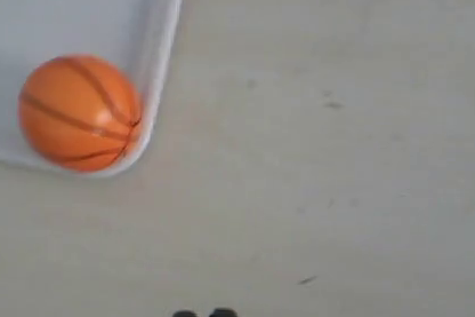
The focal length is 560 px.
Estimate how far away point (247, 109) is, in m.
0.303
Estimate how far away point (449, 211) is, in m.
0.271
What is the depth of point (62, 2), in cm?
34.2
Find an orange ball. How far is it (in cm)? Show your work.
Position in the image: (80, 105)
Opposite edges: (19, 113), (141, 113)
Span in the image = 141 − 19 = 122 px
Actual span ≈ 5.8 cm
Distance = focal length × actual span / span in the image = 560 × 5.8 / 122 = 26.6 cm
